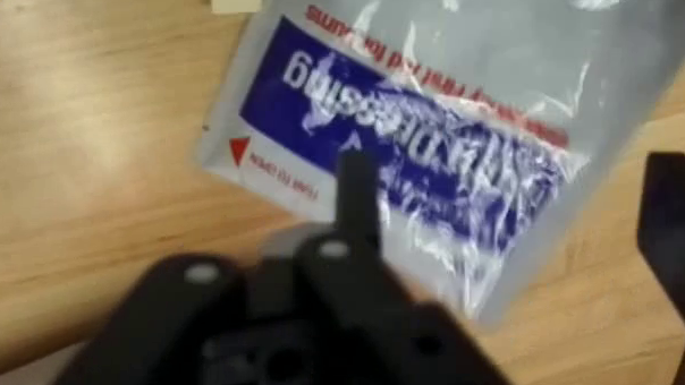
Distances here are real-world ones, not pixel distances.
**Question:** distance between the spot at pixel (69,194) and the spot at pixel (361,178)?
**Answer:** about 5.3 inches

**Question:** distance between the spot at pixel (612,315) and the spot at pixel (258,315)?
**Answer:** about 12.9 inches

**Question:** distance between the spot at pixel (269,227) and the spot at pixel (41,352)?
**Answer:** about 3.5 inches

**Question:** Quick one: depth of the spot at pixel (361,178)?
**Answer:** about 5.9 inches

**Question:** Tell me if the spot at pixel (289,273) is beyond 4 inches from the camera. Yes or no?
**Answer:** yes

